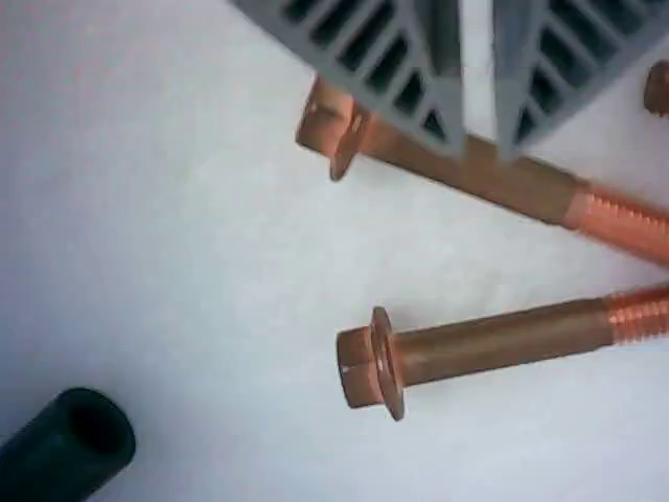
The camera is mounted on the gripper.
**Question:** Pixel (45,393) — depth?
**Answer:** 18.2 centimetres.

